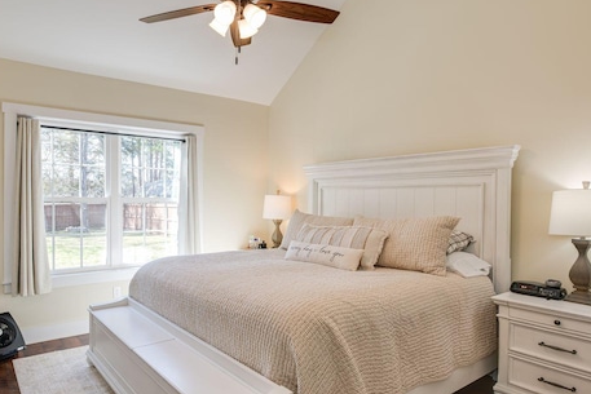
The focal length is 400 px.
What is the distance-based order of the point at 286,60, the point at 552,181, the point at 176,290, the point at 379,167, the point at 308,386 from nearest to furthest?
1. the point at 308,386
2. the point at 176,290
3. the point at 552,181
4. the point at 379,167
5. the point at 286,60

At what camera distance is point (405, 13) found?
358cm

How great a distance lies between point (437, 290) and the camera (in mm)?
2386

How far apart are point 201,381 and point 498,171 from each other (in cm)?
238

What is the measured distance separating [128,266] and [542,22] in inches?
153

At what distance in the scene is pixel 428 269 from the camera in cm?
268

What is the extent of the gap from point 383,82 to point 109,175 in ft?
9.02

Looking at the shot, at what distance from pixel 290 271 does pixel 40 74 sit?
2742 millimetres

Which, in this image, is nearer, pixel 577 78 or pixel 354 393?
pixel 354 393

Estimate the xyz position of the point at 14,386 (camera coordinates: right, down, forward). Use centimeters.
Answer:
(-185, 125, 240)

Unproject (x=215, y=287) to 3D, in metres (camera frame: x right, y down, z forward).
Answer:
(-0.44, 0.50, 2.14)

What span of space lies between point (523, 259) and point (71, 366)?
329 cm

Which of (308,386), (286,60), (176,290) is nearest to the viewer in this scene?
(308,386)

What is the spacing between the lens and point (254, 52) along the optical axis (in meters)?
4.07

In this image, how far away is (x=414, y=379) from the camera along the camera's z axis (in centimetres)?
207

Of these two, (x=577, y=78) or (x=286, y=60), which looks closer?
(x=577, y=78)

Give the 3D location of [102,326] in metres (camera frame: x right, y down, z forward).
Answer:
(-1.30, 0.87, 2.53)

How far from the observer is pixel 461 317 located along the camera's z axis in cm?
245

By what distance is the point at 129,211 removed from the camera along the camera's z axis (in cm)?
395

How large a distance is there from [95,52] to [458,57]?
2987 millimetres

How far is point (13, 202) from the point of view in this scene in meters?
3.07

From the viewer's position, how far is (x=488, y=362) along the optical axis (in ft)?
9.00

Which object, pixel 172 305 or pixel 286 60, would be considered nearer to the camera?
pixel 172 305
